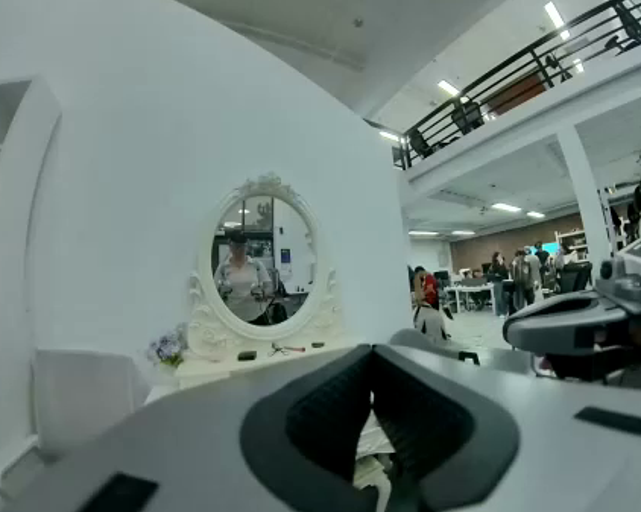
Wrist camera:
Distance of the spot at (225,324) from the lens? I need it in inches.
34.1
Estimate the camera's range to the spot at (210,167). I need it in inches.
36.2
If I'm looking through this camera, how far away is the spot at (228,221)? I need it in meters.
0.950
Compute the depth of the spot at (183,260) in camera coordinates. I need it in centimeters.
85.1
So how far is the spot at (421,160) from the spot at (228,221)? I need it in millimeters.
3536
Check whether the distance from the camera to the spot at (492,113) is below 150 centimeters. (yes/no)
no
